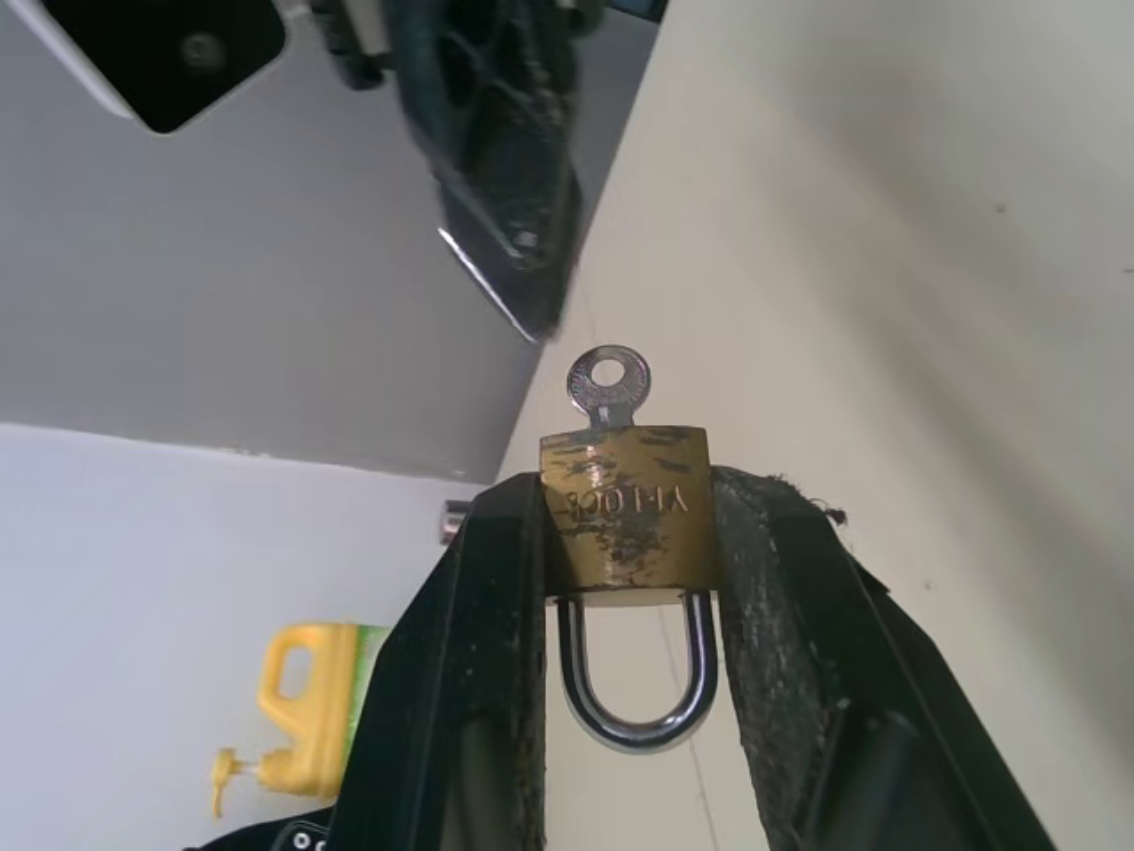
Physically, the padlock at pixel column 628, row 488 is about 5.8 cm in length.
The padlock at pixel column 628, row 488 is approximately 2.0 cm in width.
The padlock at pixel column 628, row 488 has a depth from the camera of 9.1 cm.
